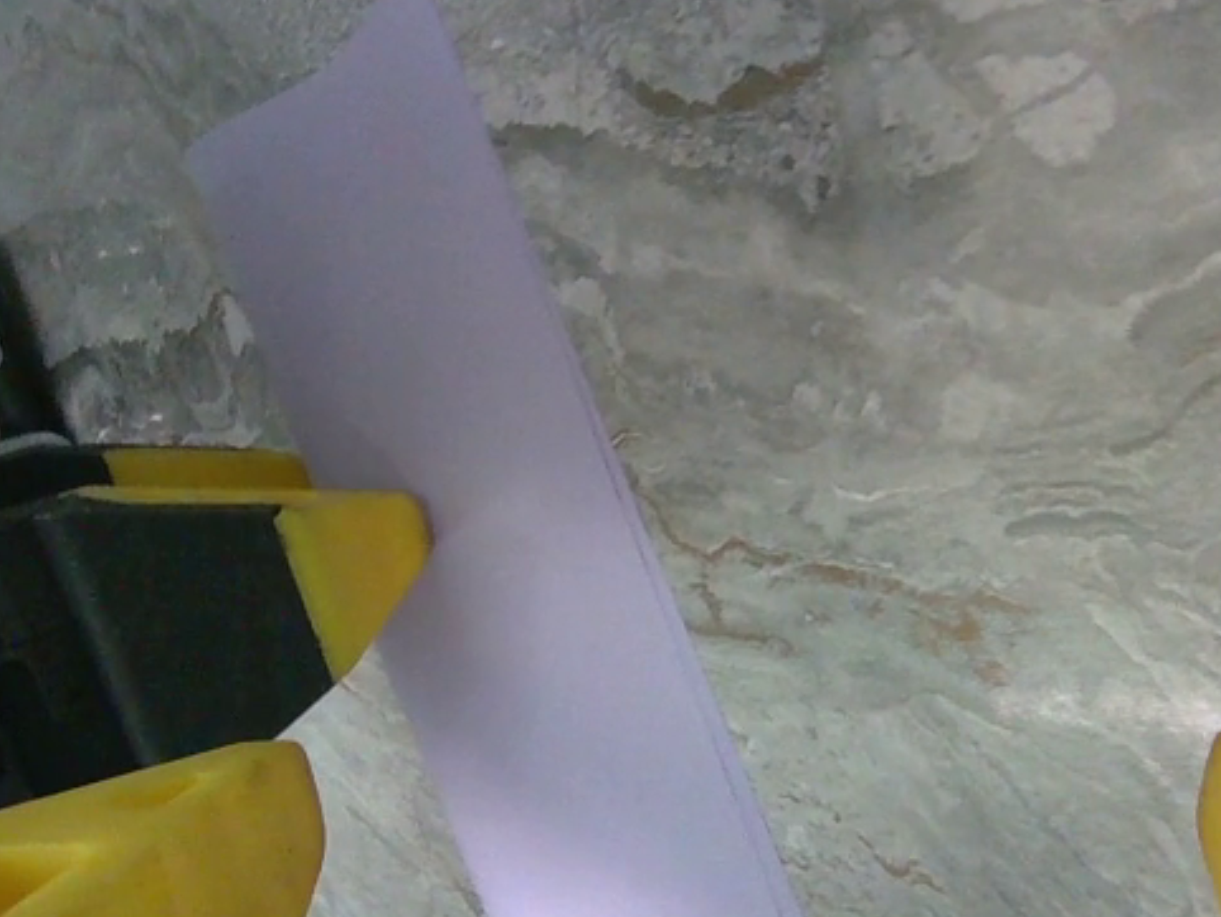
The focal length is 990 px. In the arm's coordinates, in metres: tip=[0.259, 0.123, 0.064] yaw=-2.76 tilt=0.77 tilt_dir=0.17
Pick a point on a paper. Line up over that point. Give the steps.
Paper: at (368, 219)
Going straight down, the gripper lands at: (1030, 591)
Offset right in the image ≈ -0.161 m
Offset up in the image ≈ 0.040 m
Image right, in the arm's axes = (cos(yaw), sin(yaw)) = (cos(-2.76), sin(-2.76)) = (-0.928, -0.372)
Image up, in the arm's axes = (-sin(yaw), cos(yaw)) = (0.372, -0.928)
Move = offset right · image right + offset up · image up = -0.161 · (-0.928, -0.372) + 0.040 · (0.372, -0.928) = (0.164, 0.023) m
Target = tip + move = (0.259, 0.123) + (0.164, 0.023) = (0.423, 0.146) m
Length of the move = √(0.164² + 0.023²) = 0.166 m
Lined up before the move (within 0.02 m)? 0.166 ≥ 0.02, so no
